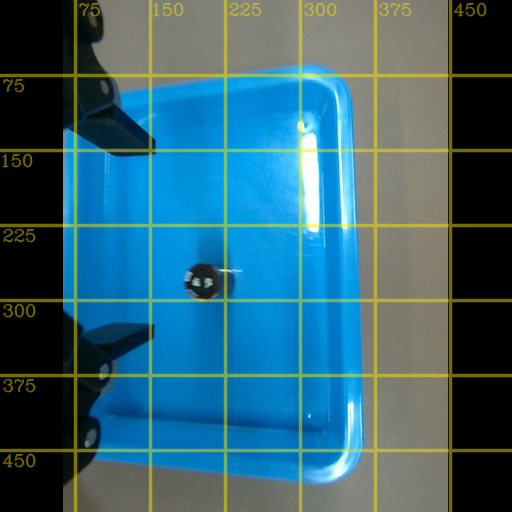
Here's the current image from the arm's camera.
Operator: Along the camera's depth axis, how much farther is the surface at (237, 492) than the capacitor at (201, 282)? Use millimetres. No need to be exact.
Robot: 51mm.
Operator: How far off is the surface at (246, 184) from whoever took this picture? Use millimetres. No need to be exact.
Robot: 277mm.
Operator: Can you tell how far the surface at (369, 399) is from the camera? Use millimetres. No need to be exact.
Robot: 253mm.
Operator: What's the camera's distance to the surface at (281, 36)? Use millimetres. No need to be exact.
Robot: 277mm.
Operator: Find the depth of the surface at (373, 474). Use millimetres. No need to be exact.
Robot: 250mm.
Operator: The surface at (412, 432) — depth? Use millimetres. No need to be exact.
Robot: 246mm.
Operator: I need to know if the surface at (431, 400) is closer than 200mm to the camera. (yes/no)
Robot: No.
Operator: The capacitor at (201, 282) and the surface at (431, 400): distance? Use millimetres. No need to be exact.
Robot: 204mm.
